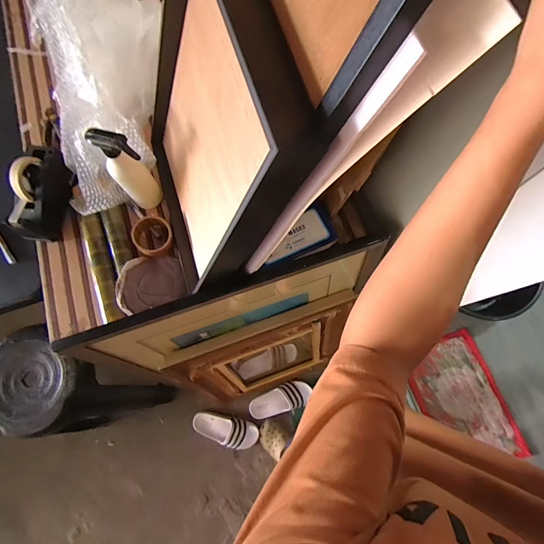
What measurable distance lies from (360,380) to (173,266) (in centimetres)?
57.9

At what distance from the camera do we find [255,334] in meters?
0.886

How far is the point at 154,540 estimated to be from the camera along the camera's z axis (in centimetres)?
131.9

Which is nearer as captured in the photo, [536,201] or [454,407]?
[536,201]

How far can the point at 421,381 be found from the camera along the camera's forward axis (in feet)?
4.496

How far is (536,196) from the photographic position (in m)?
0.502

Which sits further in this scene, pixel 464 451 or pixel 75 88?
pixel 75 88

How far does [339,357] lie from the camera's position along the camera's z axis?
0.284m

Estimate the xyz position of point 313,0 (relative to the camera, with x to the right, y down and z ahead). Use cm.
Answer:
(3.9, -25.6, 30.6)

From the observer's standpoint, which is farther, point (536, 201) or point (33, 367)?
point (33, 367)

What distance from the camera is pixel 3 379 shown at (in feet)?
2.955

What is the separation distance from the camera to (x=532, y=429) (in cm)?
133.5

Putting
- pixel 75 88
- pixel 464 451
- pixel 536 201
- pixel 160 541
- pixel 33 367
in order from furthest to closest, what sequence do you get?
pixel 160 541 > pixel 33 367 > pixel 75 88 > pixel 536 201 > pixel 464 451

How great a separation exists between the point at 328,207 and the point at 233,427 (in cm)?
101.0

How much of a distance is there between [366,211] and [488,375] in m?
1.090

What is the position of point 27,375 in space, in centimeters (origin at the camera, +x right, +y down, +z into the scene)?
(-67.2, 28.3, 88.7)

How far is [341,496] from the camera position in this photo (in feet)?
0.685

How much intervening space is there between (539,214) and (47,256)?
982 mm

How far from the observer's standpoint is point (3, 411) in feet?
2.933

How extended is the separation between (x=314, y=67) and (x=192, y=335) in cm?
65.7

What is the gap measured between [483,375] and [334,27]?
1.507m

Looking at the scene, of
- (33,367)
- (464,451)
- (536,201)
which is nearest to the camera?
(464,451)

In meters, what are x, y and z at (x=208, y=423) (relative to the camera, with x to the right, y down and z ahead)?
(-0.255, 0.615, 1.310)
